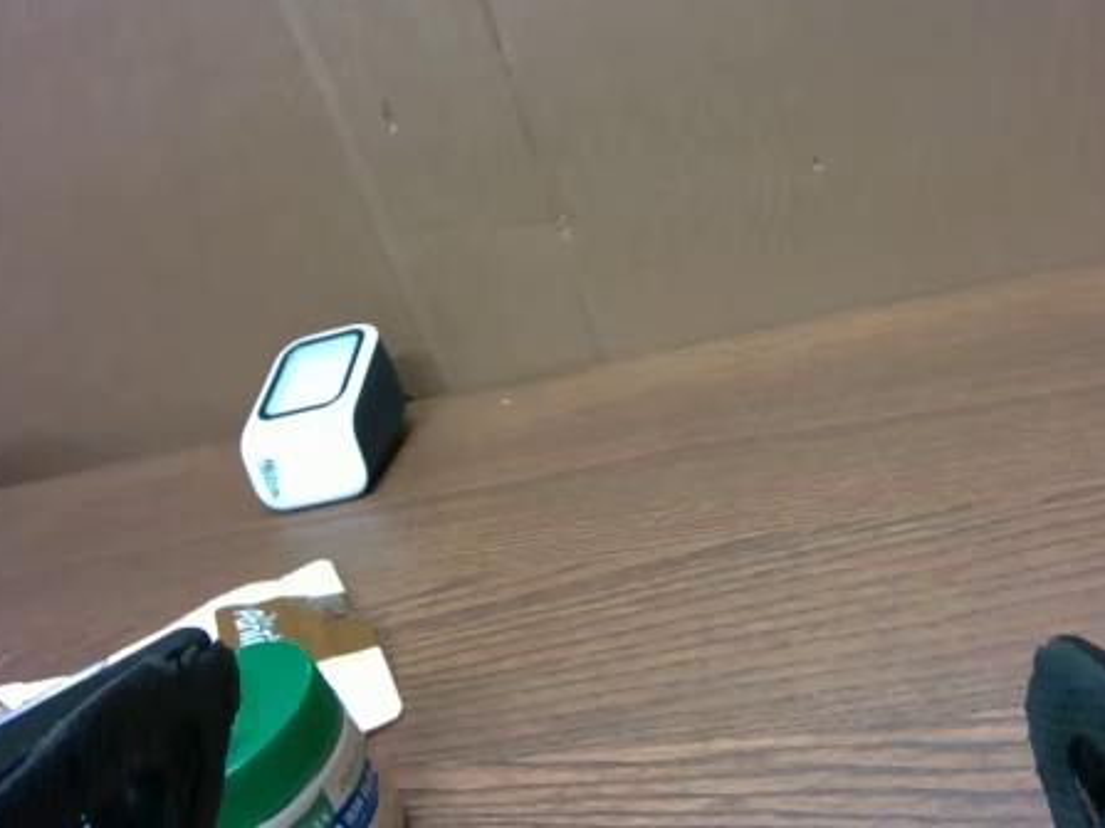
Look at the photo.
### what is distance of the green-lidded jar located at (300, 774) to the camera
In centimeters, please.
25.4cm

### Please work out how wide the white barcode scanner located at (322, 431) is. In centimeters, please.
12.3cm

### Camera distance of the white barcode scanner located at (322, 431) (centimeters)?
54.7cm

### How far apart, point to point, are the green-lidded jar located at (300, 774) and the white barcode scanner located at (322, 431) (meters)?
0.327m

